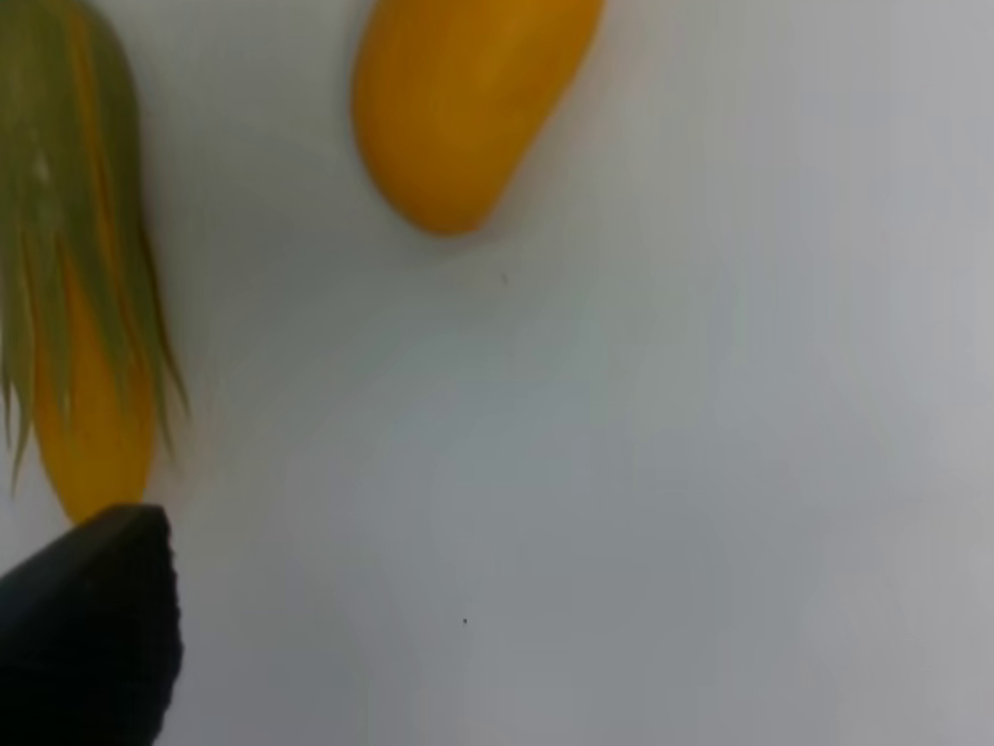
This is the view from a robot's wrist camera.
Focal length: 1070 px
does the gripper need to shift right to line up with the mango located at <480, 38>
no
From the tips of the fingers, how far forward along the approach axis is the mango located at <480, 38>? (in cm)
Close to 23.4 centimetres.
